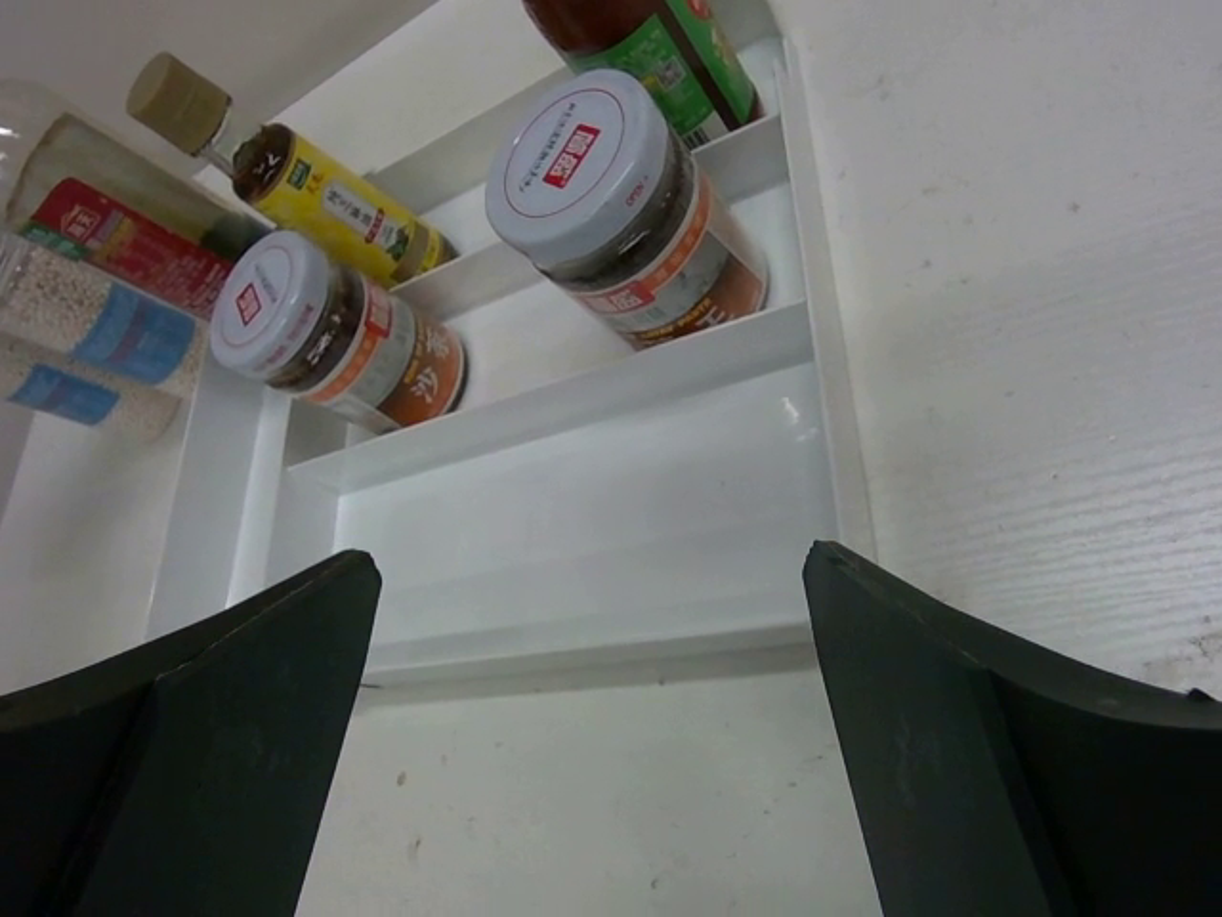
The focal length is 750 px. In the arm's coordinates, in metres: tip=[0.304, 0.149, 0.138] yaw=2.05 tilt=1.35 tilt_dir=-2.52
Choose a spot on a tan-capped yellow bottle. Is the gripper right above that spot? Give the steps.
Tan-capped yellow bottle: at (308, 191)
Spot straight below the gripper: (781, 643)
Offset right in the image ≈ -0.156 m
Offset up in the image ≈ 0.198 m
Image right, in the arm's axes = (cos(yaw), sin(yaw)) = (cos(2.05), sin(2.05)) = (-0.461, 0.887)
Image up, in the arm's axes = (-sin(yaw), cos(yaw)) = (-0.887, -0.461)
Move = offset right × image right + offset up × image up = -0.156 × (-0.461, 0.887) + 0.198 × (-0.887, -0.461) = (-0.104, -0.230) m
Goal = tip + move = (0.304, 0.149) + (-0.104, -0.230) = (0.200, -0.081) m
Distance to move = √((-0.104)² + (-0.230)²) = 0.252 m
Lined up (within 0.02 m)? 0.252 ≥ 0.02, so no
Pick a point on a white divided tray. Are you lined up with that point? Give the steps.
White divided tray: at (613, 505)
Spot straight below the gripper: (781, 643)
Offset right in the image ≈ -0.067 m
Offset up in the image ≈ 0.064 m
Image right, in the arm's axes = (cos(yaw), sin(yaw)) = (cos(2.05), sin(2.05)) = (-0.461, 0.887)
Image up, in the arm's axes = (-sin(yaw), cos(yaw)) = (-0.887, -0.461)
Move = offset right × image right + offset up × image up = -0.067 × (-0.461, 0.887) + 0.064 × (-0.887, -0.461) = (-0.026, -0.089) m
Goal = tip + move = (0.304, 0.149) + (-0.026, -0.089) = (0.278, 0.060) m
Distance to move = √((-0.026)² + (-0.089)²) = 0.093 m
Lined up (within 0.02 m)? 0.093 ≥ 0.02, so no
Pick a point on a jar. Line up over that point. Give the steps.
Jar: at (596, 191)
Spot straight below the gripper: (781, 643)
Offset right in the image ≈ -0.007 m
Offset up in the image ≈ 0.114 m
Image right, in the arm's axes = (cos(yaw), sin(yaw)) = (cos(2.05), sin(2.05)) = (-0.461, 0.887)
Image up, in the arm's axes = (-sin(yaw), cos(yaw)) = (-0.887, -0.461)
Move = offset right × image right + offset up × image up = -0.007 × (-0.461, 0.887) + 0.114 × (-0.887, -0.461) = (-0.098, -0.059) m
Goal = tip + move = (0.304, 0.149) + (-0.098, -0.059) = (0.206, 0.090) m
Distance to move = √((-0.098)² + (-0.059)²) = 0.114 m
Lined up to begin with (within 0.02 m)? 0.114 ≥ 0.02, so no
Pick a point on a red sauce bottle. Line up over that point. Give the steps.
Red sauce bottle: at (669, 42)
Spot straight below the gripper: (781, 643)
Offset right in the image ≈ 0.008 m, ignoring height (the point only appears left of the landing spot because of the viewpoint)
Offset up in the image ≈ 0.191 m
Image right, in the arm's axes = (cos(yaw), sin(yaw)) = (cos(2.05), sin(2.05)) = (-0.461, 0.887)
Image up, in the arm's axes = (-sin(yaw), cos(yaw)) = (-0.887, -0.461)
Move = offset right × image right + offset up × image up = 0.008 × (-0.461, 0.887) + 0.191 × (-0.887, -0.461) = (-0.173, -0.081) m
Goal = tip + move = (0.304, 0.149) + (-0.173, -0.081) = (0.131, 0.068) m
Distance to move = √((-0.173)² + (-0.081)²) = 0.191 m
Lined up to begin with (within 0.02 m)? 0.191 ≥ 0.02, so no
